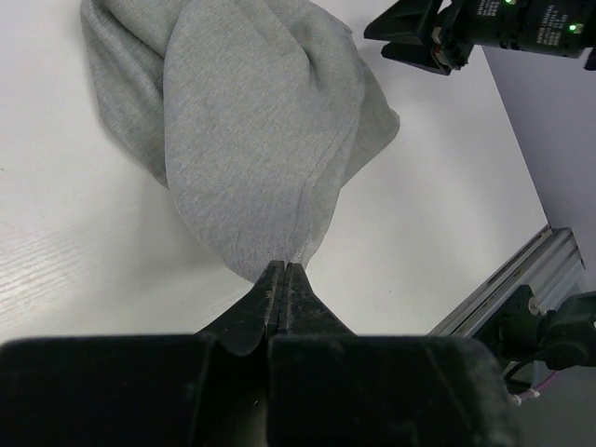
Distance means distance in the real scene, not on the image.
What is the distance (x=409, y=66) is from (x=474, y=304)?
358 mm

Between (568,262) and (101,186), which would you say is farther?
(568,262)

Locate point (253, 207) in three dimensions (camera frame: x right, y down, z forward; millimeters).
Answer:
(-41, -19, 320)

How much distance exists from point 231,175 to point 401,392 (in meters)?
0.31

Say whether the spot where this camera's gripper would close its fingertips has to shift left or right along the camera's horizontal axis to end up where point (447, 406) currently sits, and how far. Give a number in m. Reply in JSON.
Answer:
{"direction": "right", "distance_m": 0.018}

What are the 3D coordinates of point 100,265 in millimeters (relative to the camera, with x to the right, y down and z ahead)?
(-162, 30, 293)

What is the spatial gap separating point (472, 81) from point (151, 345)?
696mm

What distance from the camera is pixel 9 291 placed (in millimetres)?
261

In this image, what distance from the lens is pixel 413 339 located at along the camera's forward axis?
3.4 cm

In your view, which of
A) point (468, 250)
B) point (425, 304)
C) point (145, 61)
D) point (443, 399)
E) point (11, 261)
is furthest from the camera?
point (468, 250)

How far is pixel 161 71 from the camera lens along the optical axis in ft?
1.09

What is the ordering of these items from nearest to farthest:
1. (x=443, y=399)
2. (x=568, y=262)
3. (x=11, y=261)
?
(x=443, y=399) → (x=11, y=261) → (x=568, y=262)

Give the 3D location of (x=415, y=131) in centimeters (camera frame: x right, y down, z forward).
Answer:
(16.2, -13.7, 51.2)

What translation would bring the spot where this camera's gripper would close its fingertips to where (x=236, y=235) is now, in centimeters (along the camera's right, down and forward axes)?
(-4.7, -1.1, 14.9)

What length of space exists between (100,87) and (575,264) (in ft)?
2.68

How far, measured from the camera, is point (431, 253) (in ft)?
1.62

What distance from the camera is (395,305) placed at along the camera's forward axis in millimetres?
448

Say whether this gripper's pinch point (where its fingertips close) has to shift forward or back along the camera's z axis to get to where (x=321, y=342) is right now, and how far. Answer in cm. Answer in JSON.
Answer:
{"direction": "back", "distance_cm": 11.6}

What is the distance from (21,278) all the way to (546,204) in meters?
0.81

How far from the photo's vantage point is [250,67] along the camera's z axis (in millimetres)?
359

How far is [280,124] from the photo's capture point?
368mm

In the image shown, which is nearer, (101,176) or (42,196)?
(42,196)

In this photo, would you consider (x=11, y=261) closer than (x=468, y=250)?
Yes

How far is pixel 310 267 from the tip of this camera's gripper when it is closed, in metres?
0.25

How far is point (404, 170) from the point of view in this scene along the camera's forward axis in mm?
489

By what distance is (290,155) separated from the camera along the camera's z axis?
0.37 meters

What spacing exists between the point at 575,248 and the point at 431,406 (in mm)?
846
